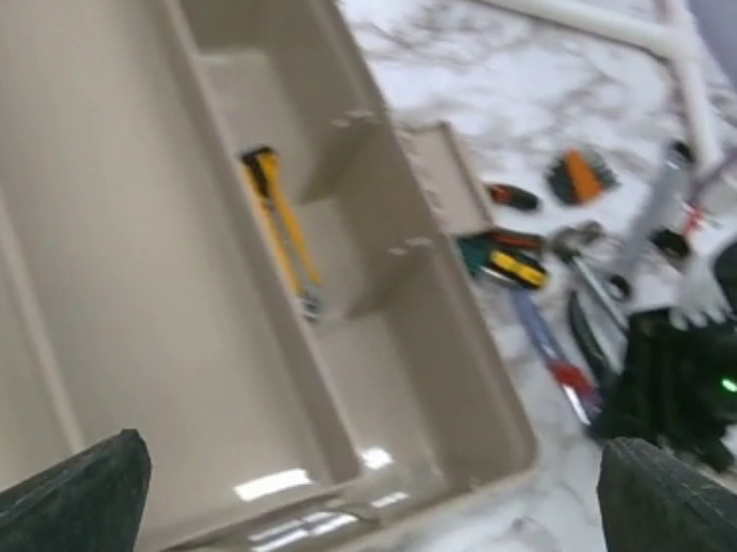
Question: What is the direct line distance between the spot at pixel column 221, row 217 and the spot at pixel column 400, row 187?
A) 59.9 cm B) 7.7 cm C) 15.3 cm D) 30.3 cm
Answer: C) 15.3 cm

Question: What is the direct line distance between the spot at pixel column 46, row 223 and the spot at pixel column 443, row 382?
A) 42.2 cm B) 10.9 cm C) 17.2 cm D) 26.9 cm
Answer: D) 26.9 cm

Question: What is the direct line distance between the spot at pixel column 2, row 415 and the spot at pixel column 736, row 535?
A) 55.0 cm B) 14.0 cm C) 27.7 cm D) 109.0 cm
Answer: C) 27.7 cm

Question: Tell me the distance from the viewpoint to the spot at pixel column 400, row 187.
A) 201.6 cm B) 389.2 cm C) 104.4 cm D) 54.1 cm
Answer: D) 54.1 cm

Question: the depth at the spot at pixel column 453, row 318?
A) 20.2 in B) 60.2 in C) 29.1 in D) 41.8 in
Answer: A) 20.2 in

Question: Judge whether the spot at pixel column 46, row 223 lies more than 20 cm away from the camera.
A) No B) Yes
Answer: B) Yes

